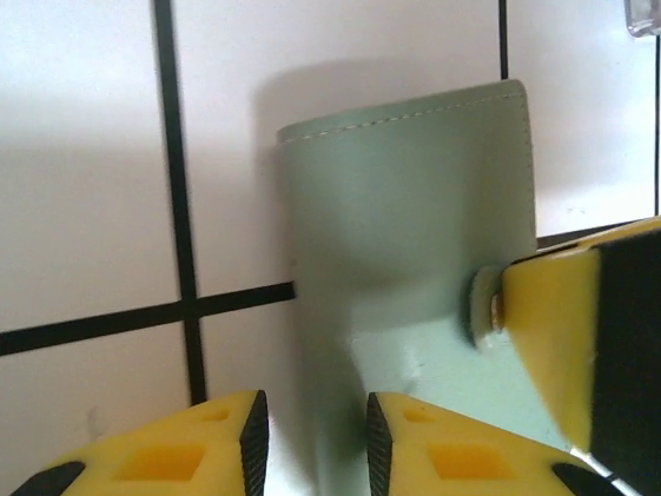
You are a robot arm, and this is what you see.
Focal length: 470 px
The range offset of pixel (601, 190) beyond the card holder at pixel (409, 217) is 0.081 m.
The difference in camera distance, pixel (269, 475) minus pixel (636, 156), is -0.085 m.
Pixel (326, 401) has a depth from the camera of 0.091 m.
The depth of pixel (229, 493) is 0.062 m.
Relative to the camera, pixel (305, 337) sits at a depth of 0.091 m.
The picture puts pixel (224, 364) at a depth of 0.095 m.
